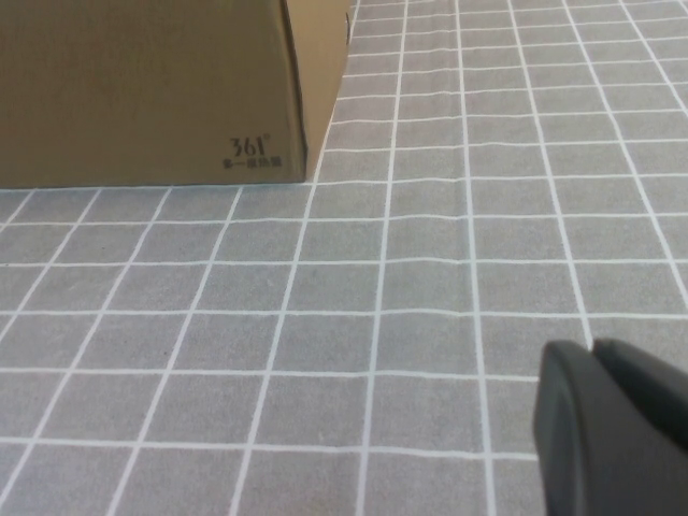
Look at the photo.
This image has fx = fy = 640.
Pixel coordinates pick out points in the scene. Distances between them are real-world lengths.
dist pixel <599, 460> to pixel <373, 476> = 18.2 centimeters
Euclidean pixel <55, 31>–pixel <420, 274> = 24.2 centimeters
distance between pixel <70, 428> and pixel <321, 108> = 25.8 centimeters
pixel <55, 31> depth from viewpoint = 36.1 centimeters
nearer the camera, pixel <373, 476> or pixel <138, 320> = pixel <373, 476>
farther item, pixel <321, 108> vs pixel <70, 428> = pixel <321, 108>
